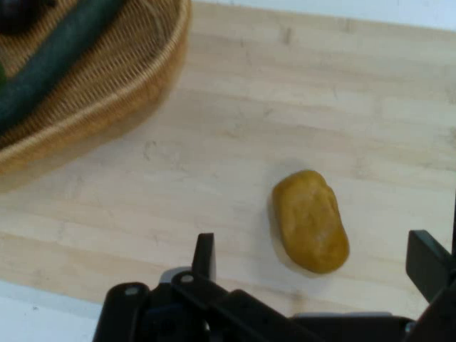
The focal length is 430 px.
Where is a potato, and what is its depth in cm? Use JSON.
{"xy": [314, 236], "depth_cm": 36.5}
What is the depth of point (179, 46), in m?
0.427
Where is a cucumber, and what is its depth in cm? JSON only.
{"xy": [86, 21], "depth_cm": 46.0}
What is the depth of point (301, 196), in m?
0.378
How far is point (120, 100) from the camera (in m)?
0.399
